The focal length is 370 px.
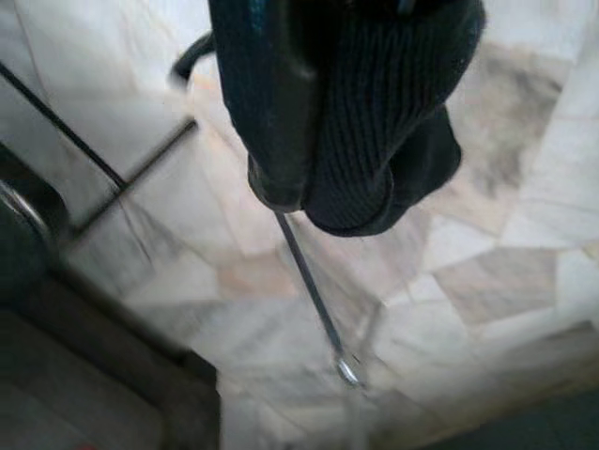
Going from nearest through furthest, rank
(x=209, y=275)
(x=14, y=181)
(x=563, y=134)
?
(x=14, y=181) → (x=563, y=134) → (x=209, y=275)

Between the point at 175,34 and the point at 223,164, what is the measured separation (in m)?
0.24

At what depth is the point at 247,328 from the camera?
99.2cm

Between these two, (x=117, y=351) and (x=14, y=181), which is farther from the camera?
(x=117, y=351)

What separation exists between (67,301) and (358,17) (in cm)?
90.0

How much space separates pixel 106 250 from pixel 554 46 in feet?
3.15

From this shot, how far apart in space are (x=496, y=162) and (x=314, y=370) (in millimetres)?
743

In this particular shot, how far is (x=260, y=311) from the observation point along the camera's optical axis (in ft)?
3.15

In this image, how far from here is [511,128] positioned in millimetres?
704

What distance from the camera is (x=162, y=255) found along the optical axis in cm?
85.7

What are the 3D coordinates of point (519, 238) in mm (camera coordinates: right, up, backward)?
(499, -30, -847)

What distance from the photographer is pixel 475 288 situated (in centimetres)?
92.6

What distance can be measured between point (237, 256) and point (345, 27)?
813 millimetres

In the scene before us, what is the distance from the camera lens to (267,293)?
3.033ft

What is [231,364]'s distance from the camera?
107.7 centimetres

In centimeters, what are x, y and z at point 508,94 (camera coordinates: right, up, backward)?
(37.3, 23.3, -67.0)

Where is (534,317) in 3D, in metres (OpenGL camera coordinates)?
(0.623, -0.244, -0.985)

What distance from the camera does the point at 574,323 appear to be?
100.3 cm

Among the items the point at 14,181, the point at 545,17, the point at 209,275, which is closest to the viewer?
the point at 14,181

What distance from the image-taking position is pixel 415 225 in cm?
82.4

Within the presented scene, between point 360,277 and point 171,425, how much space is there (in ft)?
1.78

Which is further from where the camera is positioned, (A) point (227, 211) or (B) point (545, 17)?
(A) point (227, 211)
